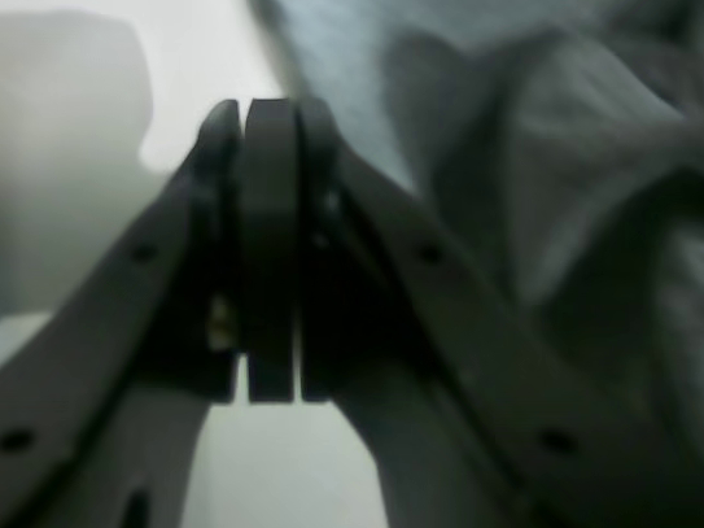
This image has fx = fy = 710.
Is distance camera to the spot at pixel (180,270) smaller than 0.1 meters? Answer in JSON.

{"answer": true}

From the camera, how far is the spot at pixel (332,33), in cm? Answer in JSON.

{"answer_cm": 16.9}

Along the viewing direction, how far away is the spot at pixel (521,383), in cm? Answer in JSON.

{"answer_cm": 6.5}

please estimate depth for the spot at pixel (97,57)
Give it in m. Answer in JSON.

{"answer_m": 0.163}

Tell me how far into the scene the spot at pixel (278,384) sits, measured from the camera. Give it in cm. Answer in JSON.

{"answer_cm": 9.7}

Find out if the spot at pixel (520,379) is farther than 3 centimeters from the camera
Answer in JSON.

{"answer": true}

